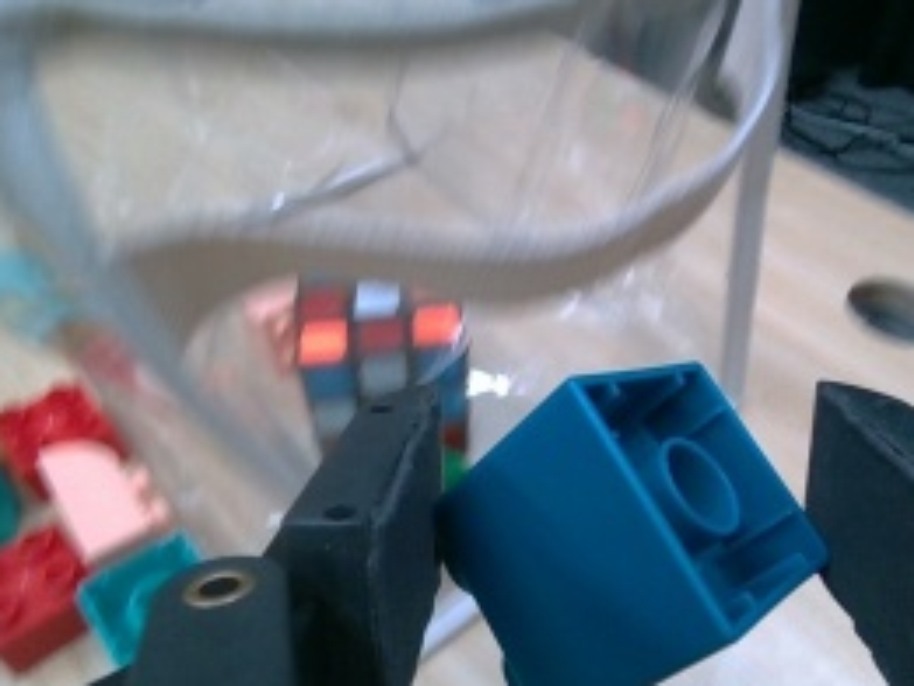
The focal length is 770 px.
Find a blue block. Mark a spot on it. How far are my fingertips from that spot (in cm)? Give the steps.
Where the fingertips would meet: at (623, 429), depth: about 11.2 cm
Blue block: at (628, 533), depth: about 6.9 cm
Forward = object depth - fingertip depth = 6.9 - 11.2 = -4.3 cm
Right of the fingertips: about -0.3 cm
Down from the fingertips: about 0.7 cm
Total distance = sqrt(forward^2 + right^2 + down^2) = sqrt((-4.3)^2 + (-0.3)^2 + 0.7^2) = 4.4 cm
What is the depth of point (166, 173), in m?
0.41
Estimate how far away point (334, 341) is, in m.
0.25
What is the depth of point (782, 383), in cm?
33.1
